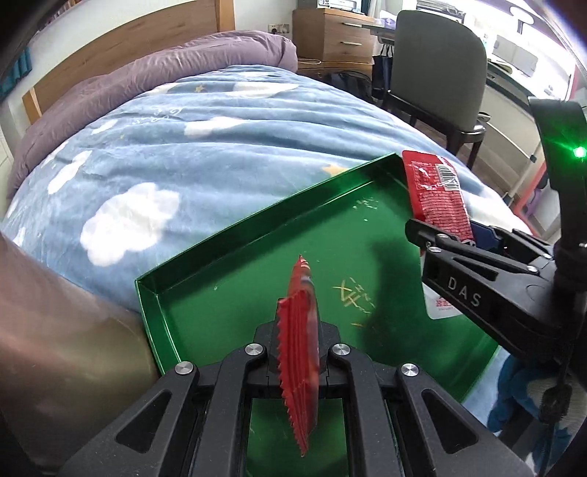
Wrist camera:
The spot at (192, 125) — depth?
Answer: 33.3 centimetres
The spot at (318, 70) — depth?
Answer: 112.6 centimetres
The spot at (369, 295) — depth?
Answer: 17.8 centimetres
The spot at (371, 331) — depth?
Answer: 16.2 centimetres
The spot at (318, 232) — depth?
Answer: 21.1 centimetres
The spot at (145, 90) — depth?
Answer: 58.6 centimetres
